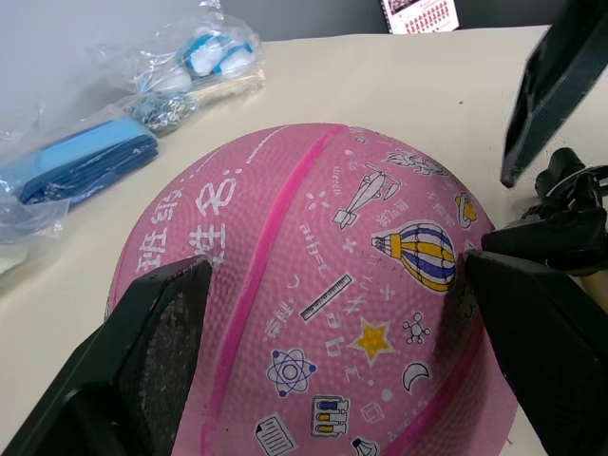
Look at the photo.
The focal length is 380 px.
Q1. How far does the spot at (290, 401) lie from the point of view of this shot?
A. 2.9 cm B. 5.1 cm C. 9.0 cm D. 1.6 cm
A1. C

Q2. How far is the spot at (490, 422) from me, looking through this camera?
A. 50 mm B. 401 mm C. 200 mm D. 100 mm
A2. D

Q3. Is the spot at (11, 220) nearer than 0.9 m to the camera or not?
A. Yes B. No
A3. A

